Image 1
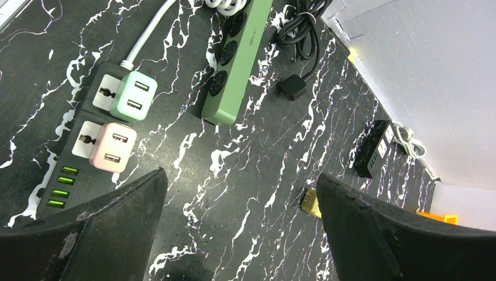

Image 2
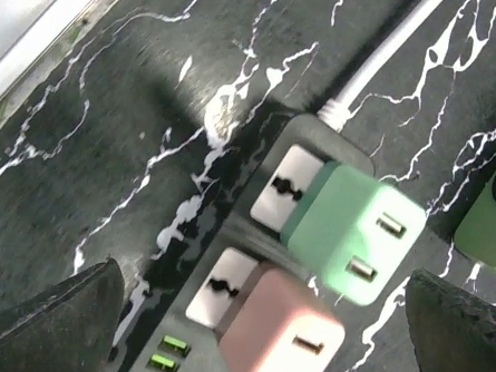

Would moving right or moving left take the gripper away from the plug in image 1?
Right

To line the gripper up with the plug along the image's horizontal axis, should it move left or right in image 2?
Right

